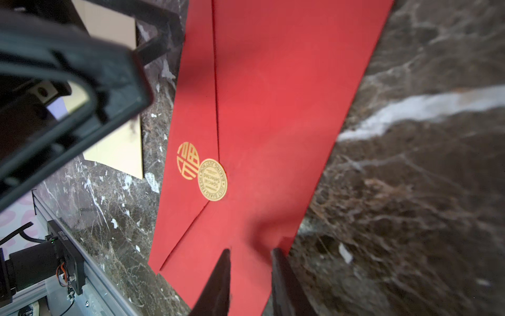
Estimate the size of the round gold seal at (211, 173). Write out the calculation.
True span ≈ 2.7 cm
Endpoints: (209, 158), (216, 200)
Apparent span = √((216 - 209)² + (200 - 158)²) = 43 px
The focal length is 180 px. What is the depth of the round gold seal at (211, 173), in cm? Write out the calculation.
Depth = focal length · true span / apparent span = 180 · 2.7 / 43 = 11.3 cm
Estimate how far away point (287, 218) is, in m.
0.092
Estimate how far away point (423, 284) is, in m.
0.066
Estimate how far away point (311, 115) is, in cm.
8.0
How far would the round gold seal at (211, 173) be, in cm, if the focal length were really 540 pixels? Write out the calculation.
Depth = focal length · true span / apparent span = 540 · 2.7 / 43 = 33.9 cm
